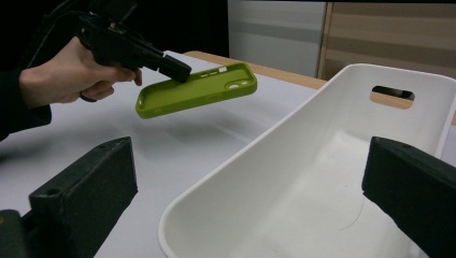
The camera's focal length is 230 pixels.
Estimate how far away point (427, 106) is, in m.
0.236
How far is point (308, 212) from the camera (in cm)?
21.5
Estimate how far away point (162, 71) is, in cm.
31.1
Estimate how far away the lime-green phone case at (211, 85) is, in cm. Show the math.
Real size ≈ 15.3 cm
Edges: (135, 104), (253, 76)
Size in pixels = √((253 − 135)² + (104 − 76)²) = 121 px
Depth = focal length × real size ÷ size in pixels = 230 × 15.3 ÷ 121 = 29.1 cm
